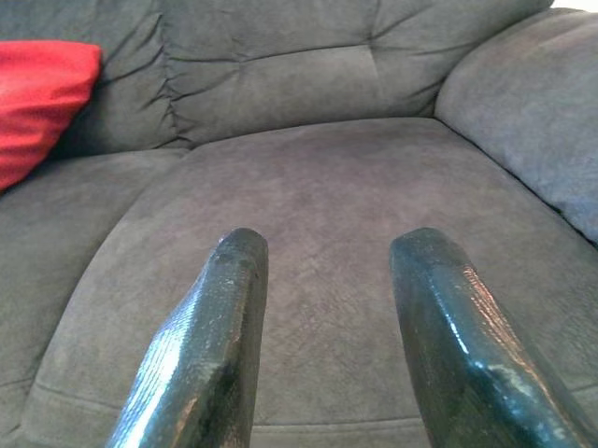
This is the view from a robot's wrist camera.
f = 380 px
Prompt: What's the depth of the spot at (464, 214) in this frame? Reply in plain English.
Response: From where the picture was taken, the spot at (464, 214) is about 13.6in away.

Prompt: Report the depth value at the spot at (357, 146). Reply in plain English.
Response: The spot at (357, 146) is at a depth of 19.5in.

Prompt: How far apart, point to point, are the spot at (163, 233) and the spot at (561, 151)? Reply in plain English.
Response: In the real scene, the spot at (163, 233) and the spot at (561, 151) are separated by 15.9in, point to point.

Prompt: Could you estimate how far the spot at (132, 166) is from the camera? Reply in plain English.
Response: The estimated depth of the spot at (132, 166) from the camera is 24.0in.

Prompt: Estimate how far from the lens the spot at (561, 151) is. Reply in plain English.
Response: The depth of the spot at (561, 151) is 14.0in.

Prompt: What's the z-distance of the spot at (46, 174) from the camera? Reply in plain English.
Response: The distance from the camera to the spot at (46, 174) comes out to 23.0in.

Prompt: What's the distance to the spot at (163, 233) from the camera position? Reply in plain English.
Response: Along the camera's viewing axis, the spot at (163, 233) is 15.8in out.

